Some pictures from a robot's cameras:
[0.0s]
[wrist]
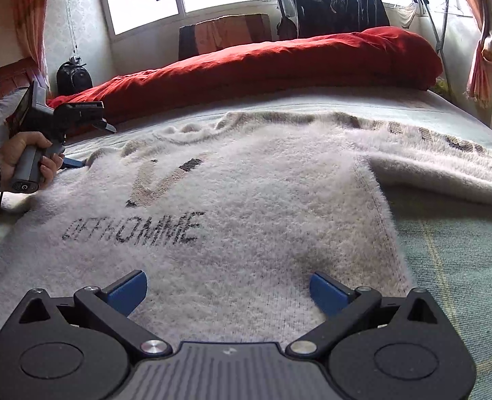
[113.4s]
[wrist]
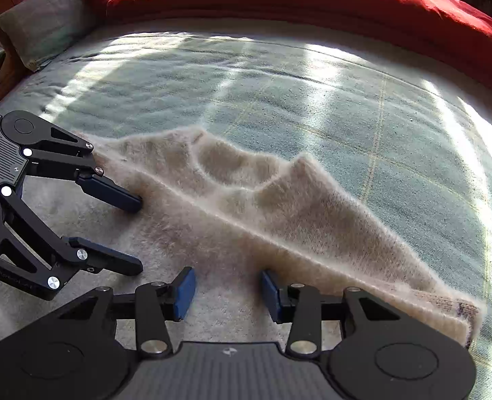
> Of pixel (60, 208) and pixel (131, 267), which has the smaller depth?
pixel (131, 267)
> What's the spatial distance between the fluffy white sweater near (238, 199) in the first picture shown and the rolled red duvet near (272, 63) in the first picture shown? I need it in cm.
56.3
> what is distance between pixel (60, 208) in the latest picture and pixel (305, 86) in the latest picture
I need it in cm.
34.6
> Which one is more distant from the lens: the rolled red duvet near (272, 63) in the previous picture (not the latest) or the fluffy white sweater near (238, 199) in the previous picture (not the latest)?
rolled red duvet
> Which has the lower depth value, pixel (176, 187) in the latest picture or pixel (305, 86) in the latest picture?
pixel (176, 187) in the latest picture
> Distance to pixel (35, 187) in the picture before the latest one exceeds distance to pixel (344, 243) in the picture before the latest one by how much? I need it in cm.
9.6
